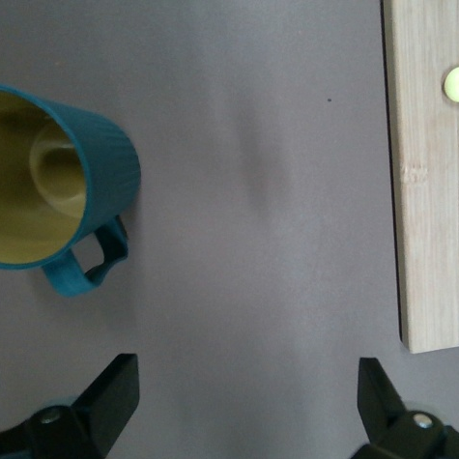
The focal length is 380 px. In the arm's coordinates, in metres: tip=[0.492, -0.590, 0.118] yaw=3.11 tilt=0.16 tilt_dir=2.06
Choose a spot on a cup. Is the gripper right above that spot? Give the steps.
Cup: at (33, 178)
Spot straight below the gripper: (245, 280)
Offset right in the picture ≈ -0.141 m
Offset up in the picture ≈ 0.082 m
Picture right, in the arm's axes = (cos(yaw), sin(yaw)) = (cos(3.11), sin(3.11)) = (-1.000, 0.032)
Picture up, in the arm's axes = (-sin(yaw), cos(yaw)) = (-0.032, -1.000)
Move = offset right × picture right + offset up × picture up = -0.141 × (-1.000, 0.032) + 0.082 × (-0.032, -1.000) = (0.138, -0.087) m
New position = tip + move = (0.492, -0.590) + (0.138, -0.087) = (0.630, -0.677) m
Distance to move = √(0.138² + (-0.087)²) = 0.163 m
Lined up (within 0.02 m)? 0.163 ≥ 0.02, so no
